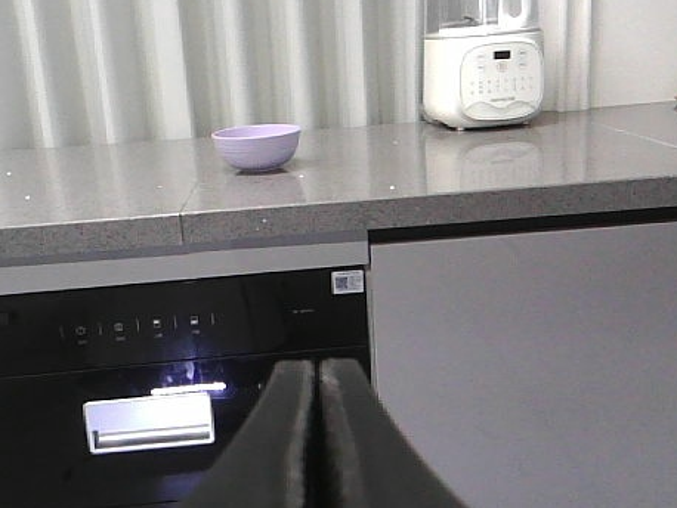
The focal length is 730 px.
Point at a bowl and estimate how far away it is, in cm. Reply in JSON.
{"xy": [262, 146], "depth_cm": 103.6}
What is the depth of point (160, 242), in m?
0.878
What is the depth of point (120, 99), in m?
1.467
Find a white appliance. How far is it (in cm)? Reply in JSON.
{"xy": [482, 80], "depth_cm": 126.4}
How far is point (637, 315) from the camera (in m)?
0.948
